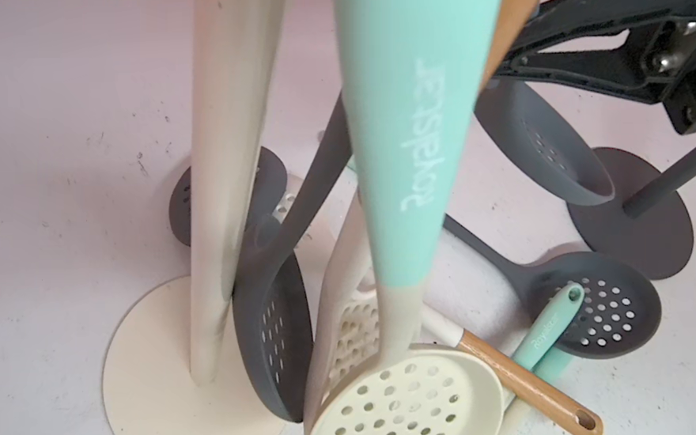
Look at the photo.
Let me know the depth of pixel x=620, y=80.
Approximately 8.2 in
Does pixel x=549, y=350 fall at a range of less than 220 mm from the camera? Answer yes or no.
No
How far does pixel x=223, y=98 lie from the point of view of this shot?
Approximately 4.9 in
